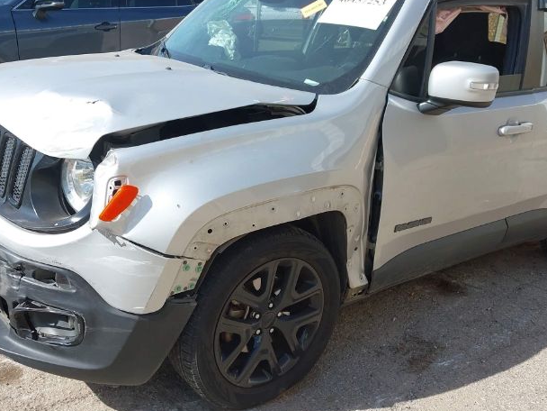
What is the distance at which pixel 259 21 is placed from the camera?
363 centimetres

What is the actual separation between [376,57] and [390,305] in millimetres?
1596

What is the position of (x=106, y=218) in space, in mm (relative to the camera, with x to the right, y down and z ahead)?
(-568, 44, 2242)

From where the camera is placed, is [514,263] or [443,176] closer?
[443,176]

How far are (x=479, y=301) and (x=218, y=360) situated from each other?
2.12 m

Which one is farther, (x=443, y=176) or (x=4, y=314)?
(x=443, y=176)

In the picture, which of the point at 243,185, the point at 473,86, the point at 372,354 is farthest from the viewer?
the point at 372,354

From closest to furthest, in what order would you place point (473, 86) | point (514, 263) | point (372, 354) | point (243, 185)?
point (243, 185) → point (473, 86) → point (372, 354) → point (514, 263)

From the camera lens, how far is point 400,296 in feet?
13.5

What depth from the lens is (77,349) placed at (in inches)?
96.2

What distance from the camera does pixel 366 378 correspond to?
323 cm

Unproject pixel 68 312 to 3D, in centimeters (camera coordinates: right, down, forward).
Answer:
(-74, 39, 240)

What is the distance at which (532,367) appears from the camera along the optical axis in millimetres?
3495

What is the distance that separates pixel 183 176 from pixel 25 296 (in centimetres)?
74

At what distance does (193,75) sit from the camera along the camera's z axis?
3057 mm

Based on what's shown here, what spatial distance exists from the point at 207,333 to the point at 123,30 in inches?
222

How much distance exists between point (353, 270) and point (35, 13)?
525 cm

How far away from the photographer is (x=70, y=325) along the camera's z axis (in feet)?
8.12

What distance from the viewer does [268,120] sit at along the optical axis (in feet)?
8.77

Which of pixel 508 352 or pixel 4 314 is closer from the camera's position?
pixel 4 314

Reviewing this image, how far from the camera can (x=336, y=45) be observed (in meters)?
3.20

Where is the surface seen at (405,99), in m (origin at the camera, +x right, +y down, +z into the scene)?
(0.61, -0.49, 3.08)

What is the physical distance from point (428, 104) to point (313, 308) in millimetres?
1073
